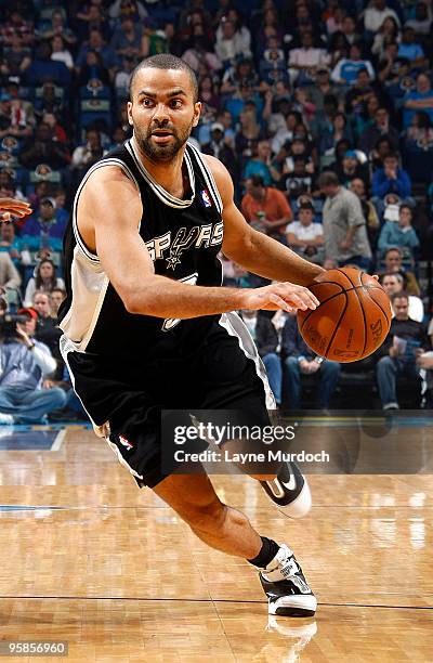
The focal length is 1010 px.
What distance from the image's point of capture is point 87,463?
7.21 metres

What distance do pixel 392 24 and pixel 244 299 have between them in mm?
11425

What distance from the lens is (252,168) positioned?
11.7 metres

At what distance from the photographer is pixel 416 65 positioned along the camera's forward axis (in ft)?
43.2

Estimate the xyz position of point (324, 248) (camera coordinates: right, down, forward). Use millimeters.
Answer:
(1130, -869, 10625)

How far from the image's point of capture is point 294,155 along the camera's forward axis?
11867mm

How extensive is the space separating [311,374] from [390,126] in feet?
14.1

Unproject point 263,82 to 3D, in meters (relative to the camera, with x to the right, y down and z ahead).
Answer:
(0.60, -3.18, 12.96)

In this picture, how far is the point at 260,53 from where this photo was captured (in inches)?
527

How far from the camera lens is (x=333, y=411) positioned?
31.4ft

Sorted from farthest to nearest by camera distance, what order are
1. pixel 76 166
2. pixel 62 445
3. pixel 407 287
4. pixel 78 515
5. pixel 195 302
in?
pixel 76 166
pixel 407 287
pixel 62 445
pixel 78 515
pixel 195 302

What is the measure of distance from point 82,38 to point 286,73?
9.08 ft

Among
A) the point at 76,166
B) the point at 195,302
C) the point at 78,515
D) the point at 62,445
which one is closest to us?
the point at 195,302

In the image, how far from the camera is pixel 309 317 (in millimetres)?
3469

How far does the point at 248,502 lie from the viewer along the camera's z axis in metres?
5.78

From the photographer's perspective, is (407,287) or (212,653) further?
(407,287)

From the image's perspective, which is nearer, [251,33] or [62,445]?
[62,445]

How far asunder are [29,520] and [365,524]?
1.71m

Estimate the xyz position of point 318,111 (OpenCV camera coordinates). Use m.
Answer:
(1.27, -2.74, 12.59)

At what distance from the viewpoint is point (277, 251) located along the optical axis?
3.84m

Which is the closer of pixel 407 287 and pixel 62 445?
pixel 62 445

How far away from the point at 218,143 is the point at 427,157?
2.57 meters

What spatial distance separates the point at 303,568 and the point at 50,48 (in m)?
10.3
